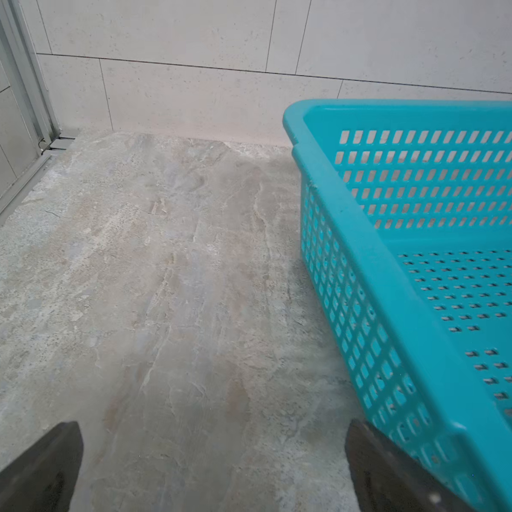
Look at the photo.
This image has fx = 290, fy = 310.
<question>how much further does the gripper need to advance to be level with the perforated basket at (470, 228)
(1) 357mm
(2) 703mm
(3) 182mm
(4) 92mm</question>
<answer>3</answer>
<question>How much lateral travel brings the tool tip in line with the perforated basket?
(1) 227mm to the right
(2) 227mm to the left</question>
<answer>1</answer>
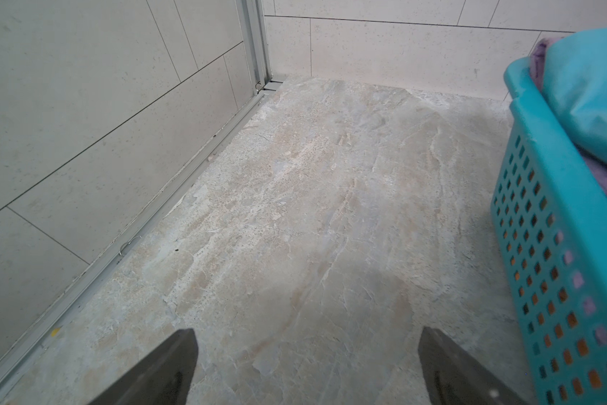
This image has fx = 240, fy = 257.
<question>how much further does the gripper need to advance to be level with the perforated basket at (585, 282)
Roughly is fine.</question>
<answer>8mm</answer>
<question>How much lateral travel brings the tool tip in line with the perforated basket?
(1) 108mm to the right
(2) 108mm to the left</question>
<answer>1</answer>
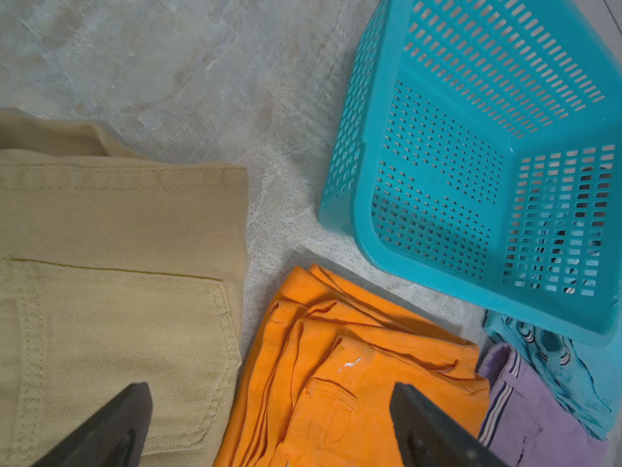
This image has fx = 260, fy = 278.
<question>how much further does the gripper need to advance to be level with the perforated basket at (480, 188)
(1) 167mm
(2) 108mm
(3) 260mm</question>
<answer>3</answer>
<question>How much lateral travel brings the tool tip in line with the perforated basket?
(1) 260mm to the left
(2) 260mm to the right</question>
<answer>2</answer>
